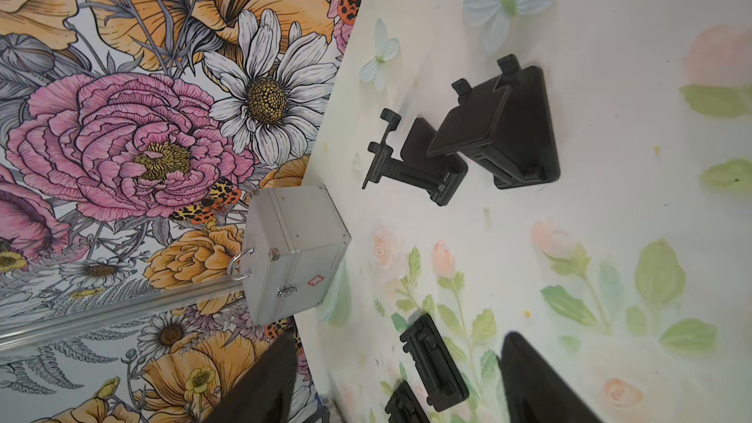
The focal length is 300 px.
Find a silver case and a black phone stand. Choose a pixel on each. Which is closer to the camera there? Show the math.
Silver case: pixel (297, 236), depth ≈ 56.4 cm
Black phone stand: pixel (499, 129), depth ≈ 23.7 cm
Depths: 23.7 < 56.4
Answer: black phone stand
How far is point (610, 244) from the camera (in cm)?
27.1
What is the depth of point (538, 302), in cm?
32.6
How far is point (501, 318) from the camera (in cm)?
36.4
